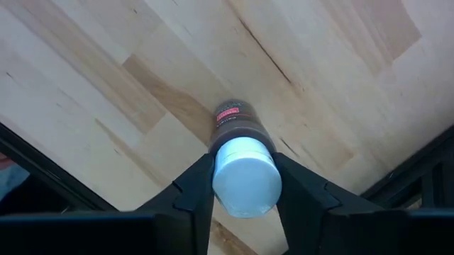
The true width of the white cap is 2.5cm.
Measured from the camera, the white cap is 8.7cm away.
